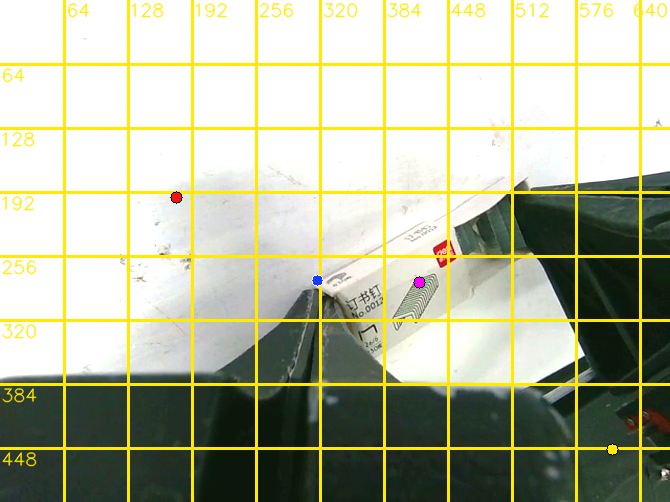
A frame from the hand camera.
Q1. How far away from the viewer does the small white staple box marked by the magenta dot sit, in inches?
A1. 5.8

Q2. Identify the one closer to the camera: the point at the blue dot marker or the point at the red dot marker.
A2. point at the red dot marker

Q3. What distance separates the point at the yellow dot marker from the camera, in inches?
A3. 9.4

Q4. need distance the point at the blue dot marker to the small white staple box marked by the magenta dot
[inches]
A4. 1.4

